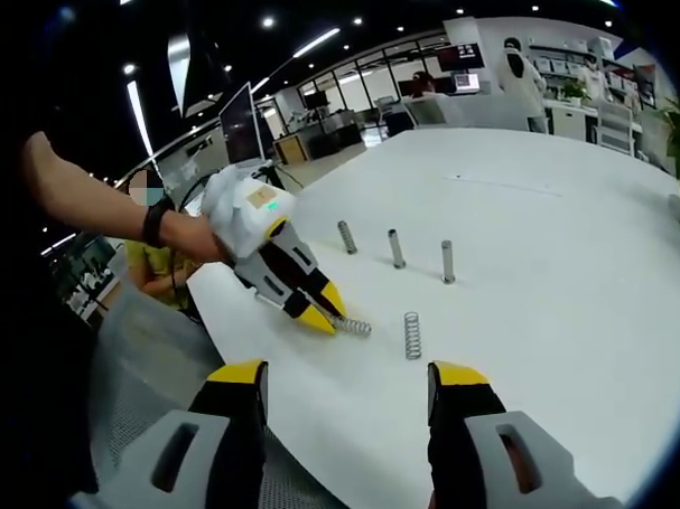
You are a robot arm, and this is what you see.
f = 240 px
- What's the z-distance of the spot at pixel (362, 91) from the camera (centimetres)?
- Approximately 479.6 centimetres
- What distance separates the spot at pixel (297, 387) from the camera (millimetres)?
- Approximately 229 millimetres
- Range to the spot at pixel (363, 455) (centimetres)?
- Approximately 15.0 centimetres
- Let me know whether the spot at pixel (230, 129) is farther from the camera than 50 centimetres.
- Yes
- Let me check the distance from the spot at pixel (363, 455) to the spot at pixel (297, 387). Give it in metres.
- Approximately 0.107 metres
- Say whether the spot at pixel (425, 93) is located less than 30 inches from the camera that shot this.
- No
